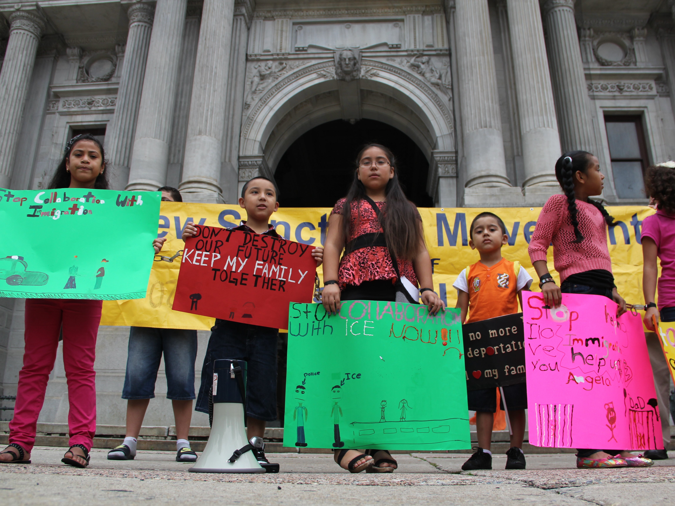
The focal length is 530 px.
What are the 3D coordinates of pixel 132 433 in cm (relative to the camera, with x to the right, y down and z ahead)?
(-148, 130, 381)

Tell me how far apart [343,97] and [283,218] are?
604cm

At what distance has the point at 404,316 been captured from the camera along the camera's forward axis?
9.56ft

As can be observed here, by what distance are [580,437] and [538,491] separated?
133 cm

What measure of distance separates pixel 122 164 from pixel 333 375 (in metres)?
9.39

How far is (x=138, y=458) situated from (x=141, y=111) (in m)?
8.00

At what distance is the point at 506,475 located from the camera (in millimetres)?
2357

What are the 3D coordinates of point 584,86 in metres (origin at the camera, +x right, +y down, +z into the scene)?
(5.19, -3.49, 10.96)

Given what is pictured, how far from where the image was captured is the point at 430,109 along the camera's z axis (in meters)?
11.2

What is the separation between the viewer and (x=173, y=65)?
10790 millimetres

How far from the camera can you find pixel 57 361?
25.7 feet

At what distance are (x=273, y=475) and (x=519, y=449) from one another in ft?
5.36

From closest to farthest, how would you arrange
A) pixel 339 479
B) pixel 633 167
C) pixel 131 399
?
pixel 339 479 < pixel 131 399 < pixel 633 167

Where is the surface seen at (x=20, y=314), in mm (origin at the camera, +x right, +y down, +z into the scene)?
(-6166, 1199, 10346)

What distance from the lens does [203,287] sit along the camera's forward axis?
10.5ft

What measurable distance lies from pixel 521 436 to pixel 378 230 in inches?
65.5

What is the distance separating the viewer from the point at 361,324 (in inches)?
113

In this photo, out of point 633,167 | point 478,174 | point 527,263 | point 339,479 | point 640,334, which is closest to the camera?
point 339,479

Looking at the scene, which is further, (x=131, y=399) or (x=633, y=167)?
(x=633, y=167)

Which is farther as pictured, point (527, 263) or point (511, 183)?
point (511, 183)

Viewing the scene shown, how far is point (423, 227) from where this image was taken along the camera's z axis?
6427 mm

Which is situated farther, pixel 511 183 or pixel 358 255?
pixel 511 183

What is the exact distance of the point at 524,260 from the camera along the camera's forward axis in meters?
6.55
